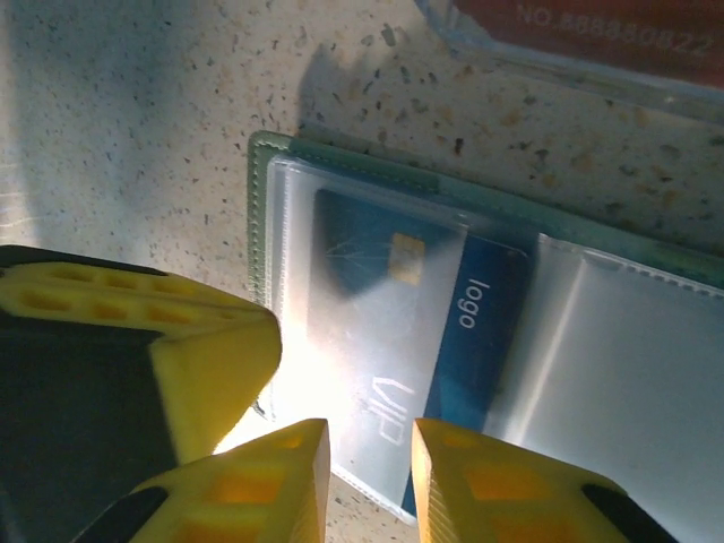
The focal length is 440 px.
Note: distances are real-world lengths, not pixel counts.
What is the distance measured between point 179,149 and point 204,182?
1.7cm

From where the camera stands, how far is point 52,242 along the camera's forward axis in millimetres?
278

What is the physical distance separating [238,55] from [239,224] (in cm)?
5.2

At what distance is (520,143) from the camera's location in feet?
0.286

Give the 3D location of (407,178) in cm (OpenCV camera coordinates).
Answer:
(1.0, -2.3, 10.3)

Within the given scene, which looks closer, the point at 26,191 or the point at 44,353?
the point at 44,353

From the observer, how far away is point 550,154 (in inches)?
3.32

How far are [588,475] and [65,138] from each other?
0.260 metres

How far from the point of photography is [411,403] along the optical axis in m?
0.113

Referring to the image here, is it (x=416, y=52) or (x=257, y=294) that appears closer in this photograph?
(x=416, y=52)

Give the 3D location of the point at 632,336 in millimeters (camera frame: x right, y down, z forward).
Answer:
(47, 11, 77)

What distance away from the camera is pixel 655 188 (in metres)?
0.076

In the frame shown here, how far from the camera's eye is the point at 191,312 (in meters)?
0.105

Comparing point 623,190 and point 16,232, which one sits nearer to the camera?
point 623,190

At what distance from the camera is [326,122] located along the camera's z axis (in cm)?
11.5

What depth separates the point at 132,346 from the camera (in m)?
0.083

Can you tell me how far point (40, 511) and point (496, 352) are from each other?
3.74 inches

